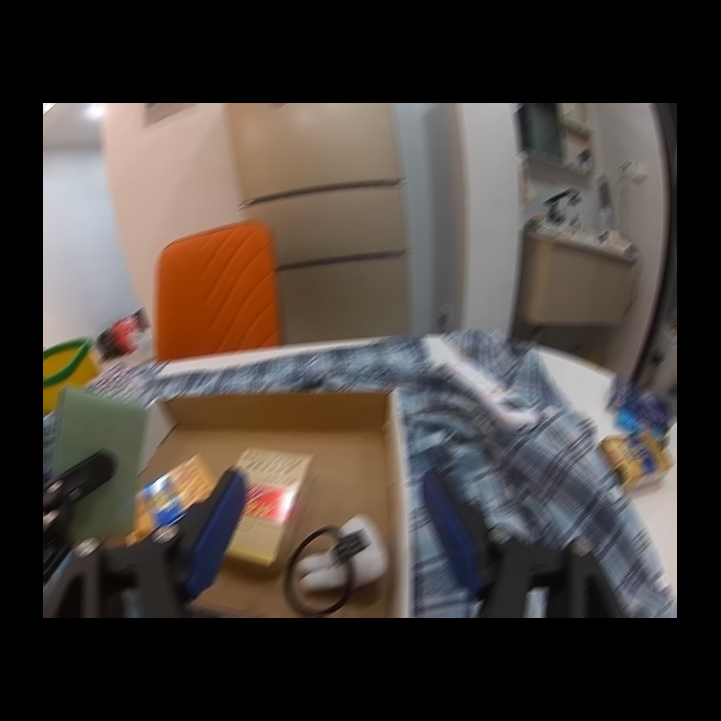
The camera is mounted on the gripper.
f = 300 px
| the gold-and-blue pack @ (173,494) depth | 17cm |
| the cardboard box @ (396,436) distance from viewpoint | 20cm |
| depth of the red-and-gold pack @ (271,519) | 16cm |
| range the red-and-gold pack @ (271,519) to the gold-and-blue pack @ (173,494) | 8cm |
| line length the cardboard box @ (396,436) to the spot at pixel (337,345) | 23cm |
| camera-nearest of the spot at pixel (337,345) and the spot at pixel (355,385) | The spot at pixel (355,385) |
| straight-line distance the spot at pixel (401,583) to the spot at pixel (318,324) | 100cm |
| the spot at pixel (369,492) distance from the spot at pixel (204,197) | 155cm |
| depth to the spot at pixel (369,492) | 20cm |
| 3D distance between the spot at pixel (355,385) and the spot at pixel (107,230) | 333cm |
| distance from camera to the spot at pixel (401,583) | 11cm |
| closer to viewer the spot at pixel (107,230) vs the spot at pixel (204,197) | The spot at pixel (204,197) |
